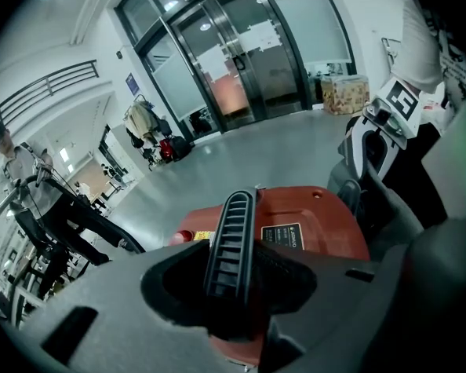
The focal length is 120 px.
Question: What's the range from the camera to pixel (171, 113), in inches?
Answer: 89.4 inches

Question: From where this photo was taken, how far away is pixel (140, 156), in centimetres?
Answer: 285.4 centimetres

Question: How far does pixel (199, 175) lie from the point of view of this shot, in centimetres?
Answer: 135.8 centimetres

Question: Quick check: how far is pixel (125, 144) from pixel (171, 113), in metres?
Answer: 1.731 metres

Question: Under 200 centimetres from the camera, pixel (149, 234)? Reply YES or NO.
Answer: YES

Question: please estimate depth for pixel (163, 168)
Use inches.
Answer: 93.3 inches

